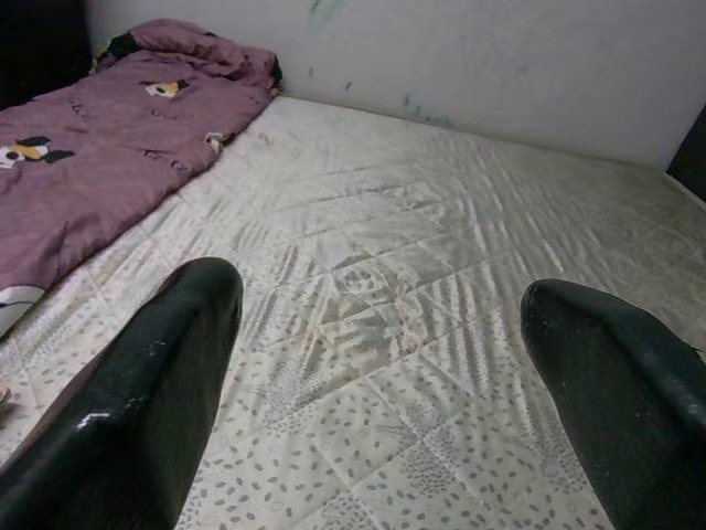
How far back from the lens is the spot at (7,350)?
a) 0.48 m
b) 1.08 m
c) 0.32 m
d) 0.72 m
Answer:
a
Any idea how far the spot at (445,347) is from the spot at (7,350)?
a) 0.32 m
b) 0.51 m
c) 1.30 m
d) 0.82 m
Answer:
b
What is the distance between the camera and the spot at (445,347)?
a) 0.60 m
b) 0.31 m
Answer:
a
